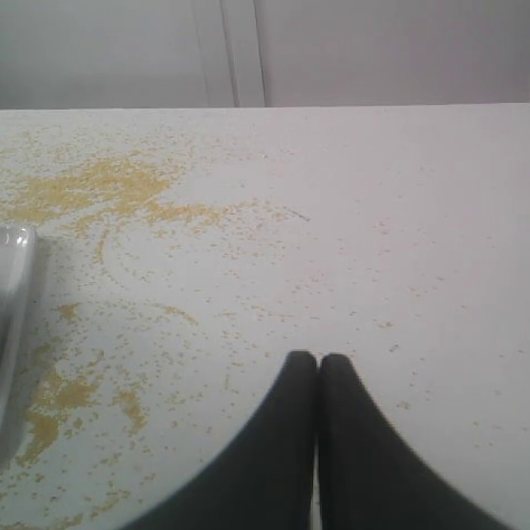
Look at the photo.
left/right shift for the tray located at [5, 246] ... 26.3 centimeters to the left.
depth to the tray ... 47.6 centimeters.
